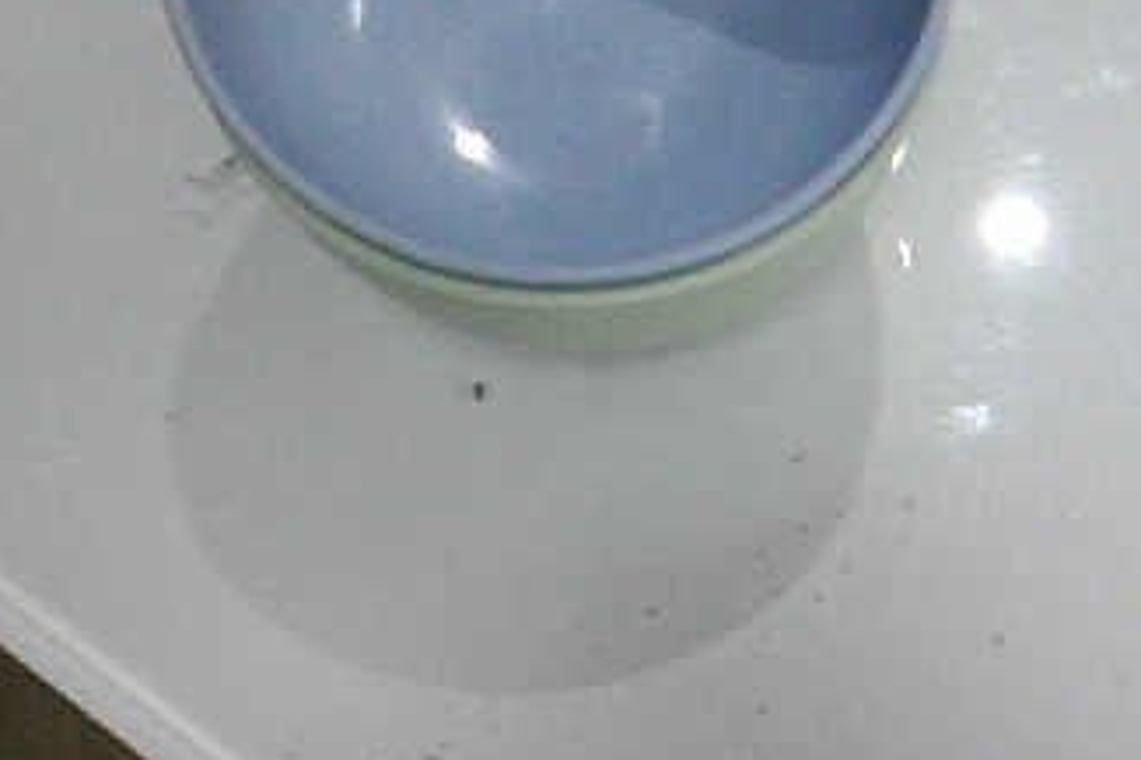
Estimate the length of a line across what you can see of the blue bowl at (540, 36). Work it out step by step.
Physical size ≈ 12.7 cm
Opposite edges: (180, 38), (936, 38)
Size in the image = 936 − 180 = 756 px
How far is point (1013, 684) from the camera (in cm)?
32.5
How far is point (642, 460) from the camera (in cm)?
34.1
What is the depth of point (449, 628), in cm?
32.8
